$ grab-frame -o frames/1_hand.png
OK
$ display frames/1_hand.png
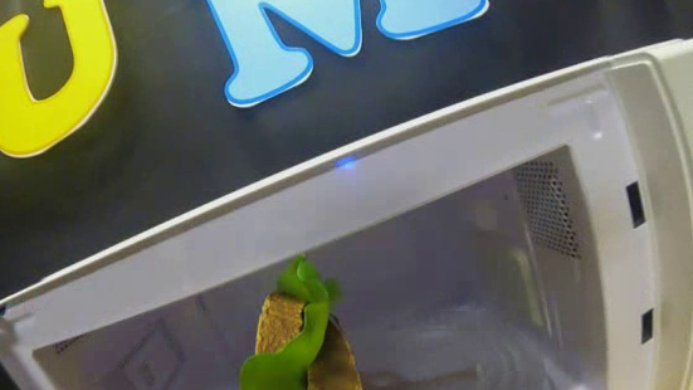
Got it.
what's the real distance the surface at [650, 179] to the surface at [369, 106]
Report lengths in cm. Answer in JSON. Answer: {"result_cm": 35.5}
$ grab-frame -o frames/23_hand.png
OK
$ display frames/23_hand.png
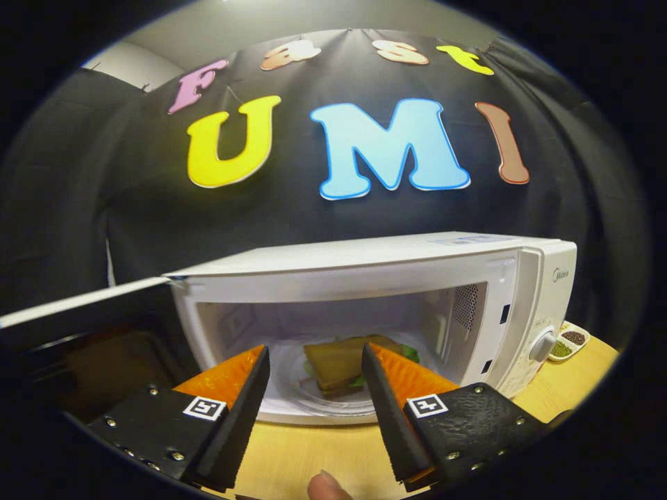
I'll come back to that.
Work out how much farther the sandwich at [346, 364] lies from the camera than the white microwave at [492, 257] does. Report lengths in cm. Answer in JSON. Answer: {"result_cm": 8.1}
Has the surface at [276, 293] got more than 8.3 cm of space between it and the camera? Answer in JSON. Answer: {"result": true}
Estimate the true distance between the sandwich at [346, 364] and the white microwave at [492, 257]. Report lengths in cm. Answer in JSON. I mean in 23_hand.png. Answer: {"result_cm": 20.4}
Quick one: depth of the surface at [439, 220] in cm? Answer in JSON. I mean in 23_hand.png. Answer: {"result_cm": 46.9}
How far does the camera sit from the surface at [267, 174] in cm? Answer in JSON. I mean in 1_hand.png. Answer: {"result_cm": 48.1}
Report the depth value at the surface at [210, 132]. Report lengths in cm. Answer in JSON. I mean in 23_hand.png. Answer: {"result_cm": 50.7}
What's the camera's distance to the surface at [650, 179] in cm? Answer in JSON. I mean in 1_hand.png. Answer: {"result_cm": 15.2}
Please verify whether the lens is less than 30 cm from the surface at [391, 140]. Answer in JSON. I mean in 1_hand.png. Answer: {"result": true}
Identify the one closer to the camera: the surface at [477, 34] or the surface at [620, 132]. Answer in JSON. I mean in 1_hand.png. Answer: {"result": "surface at [620, 132]"}
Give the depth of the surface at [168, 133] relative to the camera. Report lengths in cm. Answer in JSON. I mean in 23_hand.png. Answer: {"result_cm": 52.3}
